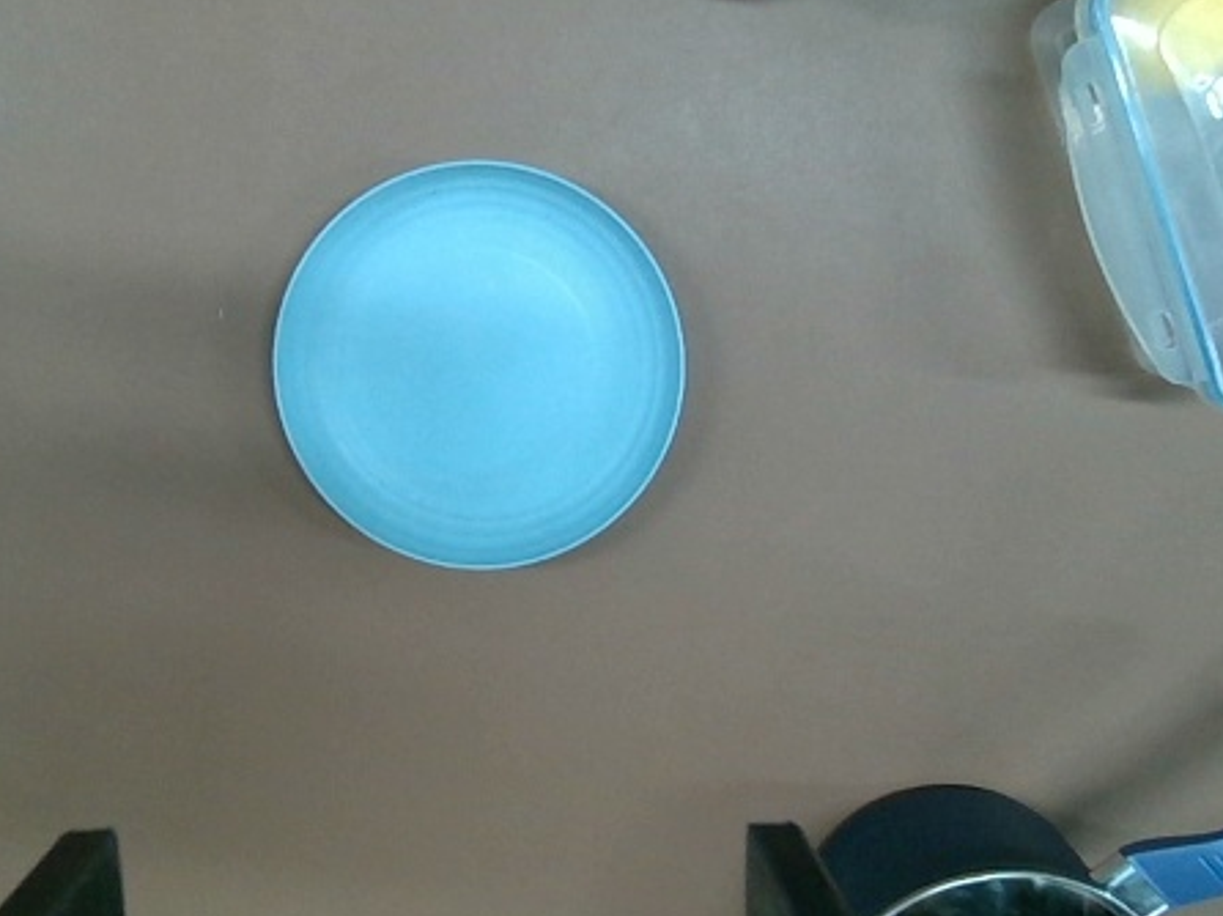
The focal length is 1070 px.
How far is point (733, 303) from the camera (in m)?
0.52
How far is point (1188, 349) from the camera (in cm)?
44.6
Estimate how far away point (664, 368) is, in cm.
51.9
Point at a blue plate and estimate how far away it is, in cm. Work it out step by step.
Location: (481, 352)
Opposite edges: (275, 364), (684, 364)
Apparent size = 684 - 275 = 409 px
True size ≈ 20.0 cm
Distance = focal length × true size / apparent size = 1070 × 20.0 / 409 = 52.3 cm
